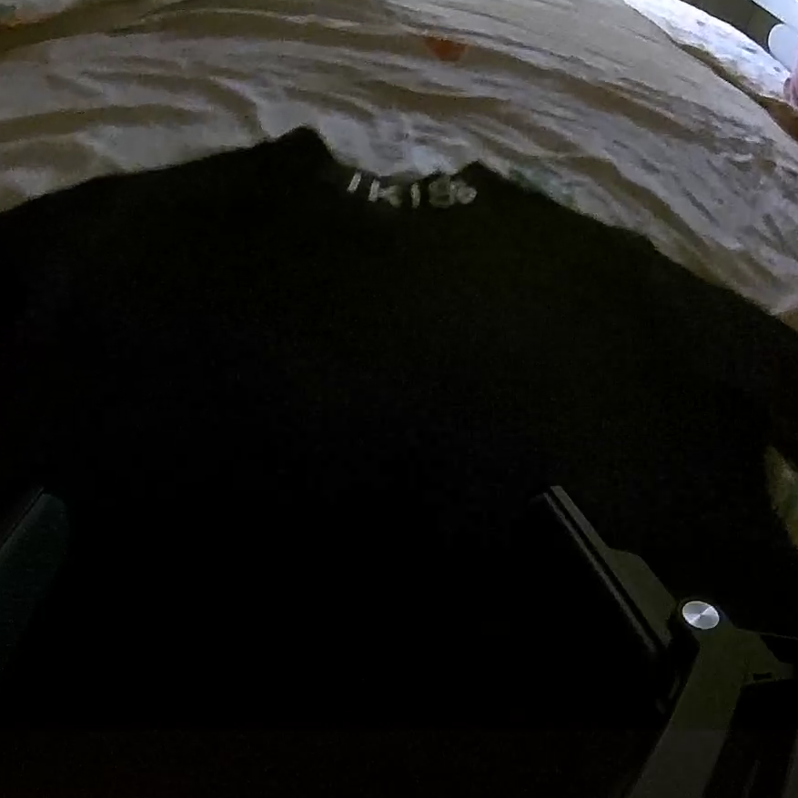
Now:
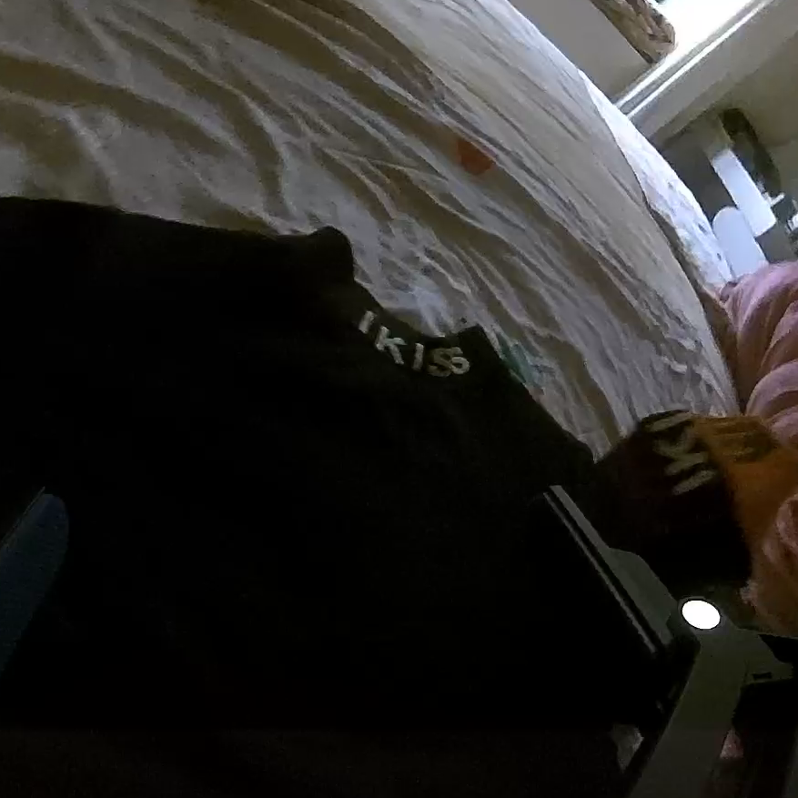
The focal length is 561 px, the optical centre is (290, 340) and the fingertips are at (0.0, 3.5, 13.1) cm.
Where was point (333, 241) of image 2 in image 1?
[301, 135]
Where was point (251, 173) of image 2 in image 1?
[233, 122]
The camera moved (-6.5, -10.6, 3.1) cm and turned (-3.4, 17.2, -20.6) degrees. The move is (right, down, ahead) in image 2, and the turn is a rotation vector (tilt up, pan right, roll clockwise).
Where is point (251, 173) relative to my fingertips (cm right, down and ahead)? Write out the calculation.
Match in image 1: (233, 122)
Lens distortion: too large to triangulate
Estimated depth ~ 32.4 cm
Right of the camera ~ -2.3 cm
Down from the camera ~ -10.0 cm
Offset = (right, down, depth) - fingertips = (-2.3, -10.0, 32.4) - (0.0, 3.5, 13.1) = (-2.3, -13.5, 19.3) cm
Between the fingers? no
